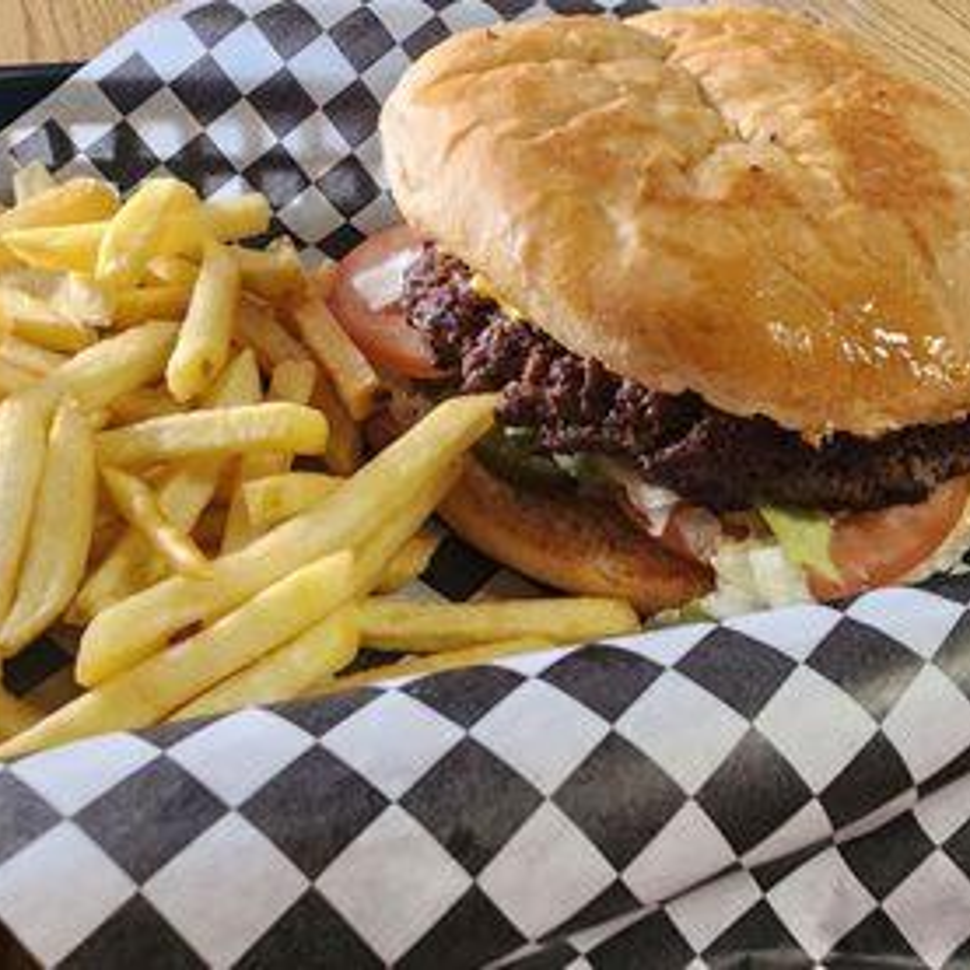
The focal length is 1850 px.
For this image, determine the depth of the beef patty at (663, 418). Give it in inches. Roughly 12.7 in.
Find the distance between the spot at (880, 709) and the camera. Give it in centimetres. Roughly 26.5 cm.
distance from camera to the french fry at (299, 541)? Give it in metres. Roughly 0.294 m.
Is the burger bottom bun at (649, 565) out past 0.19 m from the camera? Yes.
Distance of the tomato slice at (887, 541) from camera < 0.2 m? No.
